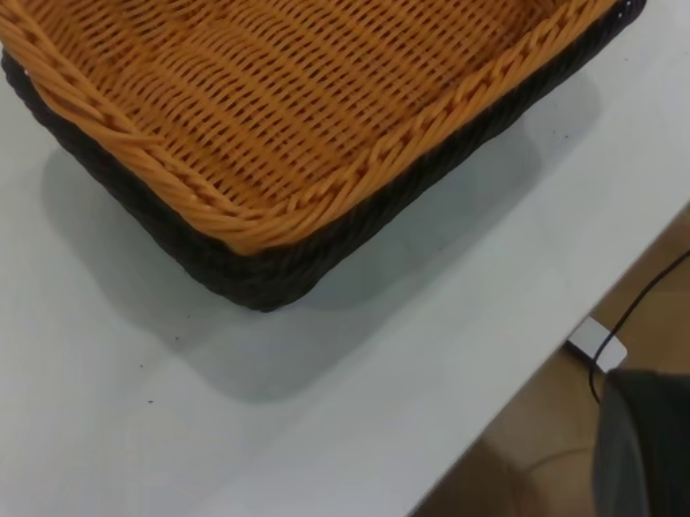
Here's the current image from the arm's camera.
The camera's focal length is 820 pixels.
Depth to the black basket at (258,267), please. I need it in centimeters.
approx. 35.0 cm
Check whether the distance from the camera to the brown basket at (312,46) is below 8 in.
no
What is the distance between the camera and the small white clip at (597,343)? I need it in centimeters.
approx. 134.0 cm
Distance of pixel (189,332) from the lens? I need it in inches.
approx. 17.7 in
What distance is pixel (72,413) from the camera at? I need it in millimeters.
approx. 422 mm
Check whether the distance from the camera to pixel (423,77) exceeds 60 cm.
no
